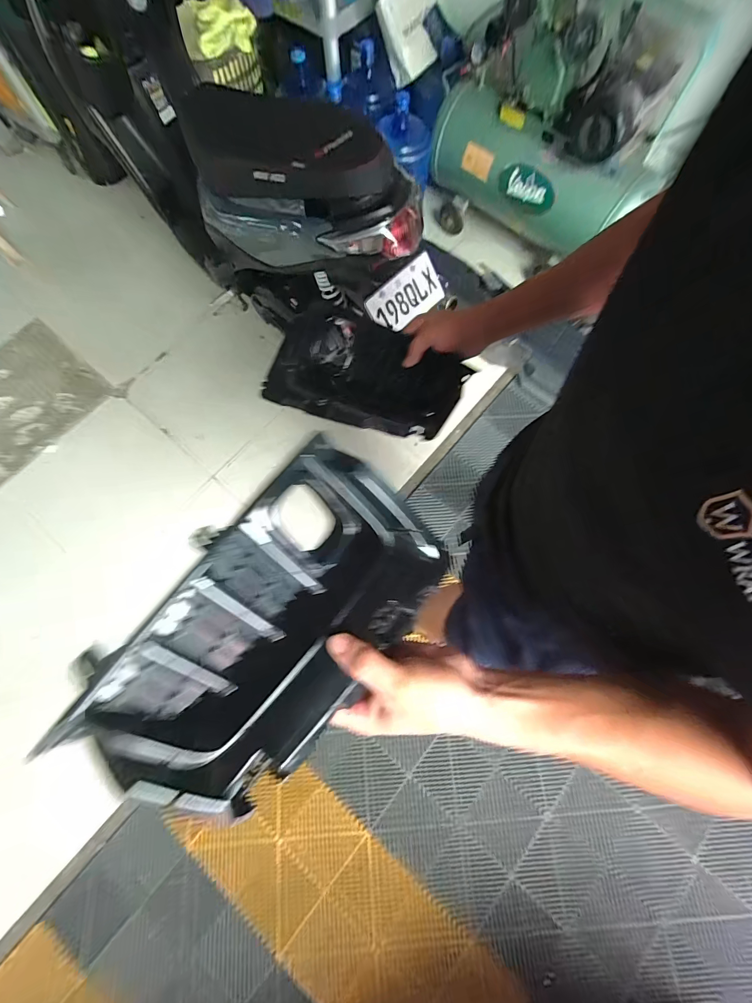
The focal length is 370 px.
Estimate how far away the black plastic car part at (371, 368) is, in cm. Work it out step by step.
Edge pixels: (280, 345), (455, 406)
Physical size ≈ 26.9 cm
Size in the image = √((455 − 280)² + (406 − 345)²) = 185 px
Depth = focal length × physical size / size in the image = 370 × 26.9 / 185 = 53.8 cm
